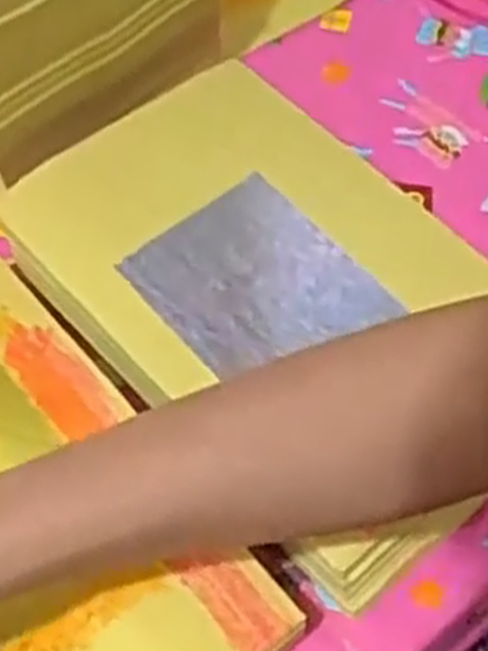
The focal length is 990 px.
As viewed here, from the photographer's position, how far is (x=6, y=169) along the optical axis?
1.611 ft

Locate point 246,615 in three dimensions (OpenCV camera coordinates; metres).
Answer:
(0.000, 0.111, 0.383)

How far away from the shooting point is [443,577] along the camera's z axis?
438 mm

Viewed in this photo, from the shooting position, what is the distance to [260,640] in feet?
1.237

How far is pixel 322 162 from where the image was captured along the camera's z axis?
505 millimetres

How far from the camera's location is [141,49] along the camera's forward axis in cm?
50.9

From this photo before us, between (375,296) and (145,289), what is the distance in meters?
0.106

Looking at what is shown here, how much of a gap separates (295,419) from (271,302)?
0.152m

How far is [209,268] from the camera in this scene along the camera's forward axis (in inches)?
18.22

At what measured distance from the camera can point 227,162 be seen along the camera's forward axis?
0.487 m

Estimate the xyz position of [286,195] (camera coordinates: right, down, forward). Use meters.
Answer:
(0.021, -0.065, 0.493)

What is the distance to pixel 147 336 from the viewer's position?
0.441 meters

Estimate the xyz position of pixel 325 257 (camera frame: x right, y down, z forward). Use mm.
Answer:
(38, -32, 467)

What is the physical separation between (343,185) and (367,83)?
11.8cm

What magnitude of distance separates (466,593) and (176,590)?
13.1 cm

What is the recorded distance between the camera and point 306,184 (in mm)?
497

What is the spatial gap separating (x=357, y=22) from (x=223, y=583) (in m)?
0.387

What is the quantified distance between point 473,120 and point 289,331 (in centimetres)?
21.3
